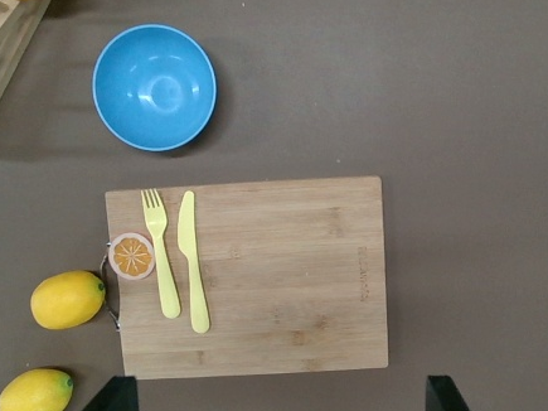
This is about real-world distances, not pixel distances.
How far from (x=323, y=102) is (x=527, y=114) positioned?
244 millimetres

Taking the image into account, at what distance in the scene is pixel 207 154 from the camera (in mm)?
593

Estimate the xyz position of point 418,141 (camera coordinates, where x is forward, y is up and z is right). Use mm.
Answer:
(571, 76, 173)

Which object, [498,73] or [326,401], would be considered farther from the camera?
[326,401]

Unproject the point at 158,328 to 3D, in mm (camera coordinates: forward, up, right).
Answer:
(609, -150, -140)

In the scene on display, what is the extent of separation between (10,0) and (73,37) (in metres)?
0.071

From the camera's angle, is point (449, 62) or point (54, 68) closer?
point (449, 62)

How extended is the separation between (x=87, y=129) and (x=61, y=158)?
48mm

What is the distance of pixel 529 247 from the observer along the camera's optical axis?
0.573 metres

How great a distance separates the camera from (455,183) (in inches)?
22.54

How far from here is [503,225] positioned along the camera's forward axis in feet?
1.879

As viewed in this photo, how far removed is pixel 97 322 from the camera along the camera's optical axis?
627 millimetres

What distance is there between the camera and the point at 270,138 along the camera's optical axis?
23.04 inches

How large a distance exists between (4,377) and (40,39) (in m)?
0.421

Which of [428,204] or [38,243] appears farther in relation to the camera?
[38,243]

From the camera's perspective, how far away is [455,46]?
55.6cm

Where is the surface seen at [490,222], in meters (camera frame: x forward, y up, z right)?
(0.574, -0.021, 0.264)

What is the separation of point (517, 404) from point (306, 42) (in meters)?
0.519

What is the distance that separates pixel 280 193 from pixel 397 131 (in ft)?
0.517

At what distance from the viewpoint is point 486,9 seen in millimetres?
548

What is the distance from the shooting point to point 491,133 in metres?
0.562
